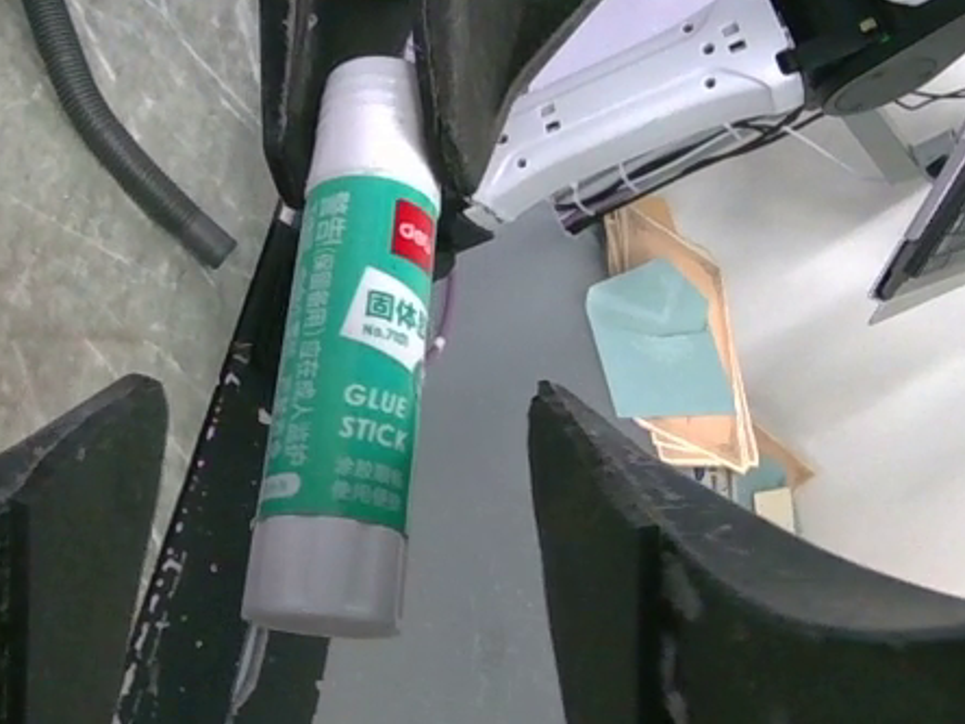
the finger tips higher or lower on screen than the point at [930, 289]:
lower
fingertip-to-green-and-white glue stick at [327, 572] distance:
4.5 centimeters
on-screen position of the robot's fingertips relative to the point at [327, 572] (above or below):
above
